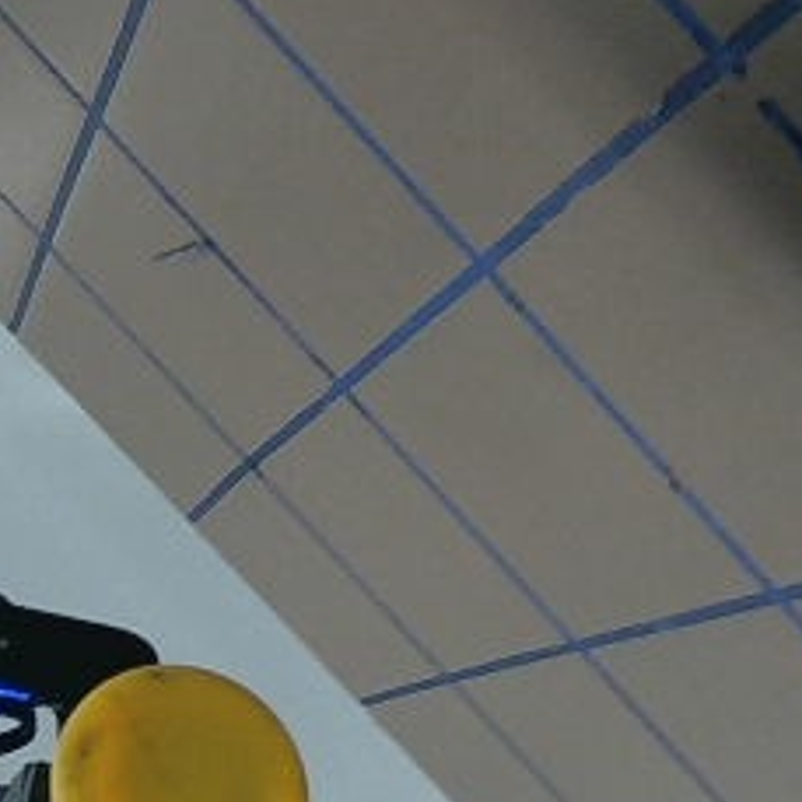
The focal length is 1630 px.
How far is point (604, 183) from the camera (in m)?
0.736
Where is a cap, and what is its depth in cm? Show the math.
Pixel: (180, 779)
Edge pixels: (54, 796), (306, 796)
Size in the image = 306 − 54 = 252 px
True size ≈ 4.7 cm
Depth = focal length × true size / size in the image = 1630 × 4.7 / 252 = 30.4 cm
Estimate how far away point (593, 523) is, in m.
0.970
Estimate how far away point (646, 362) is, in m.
0.812
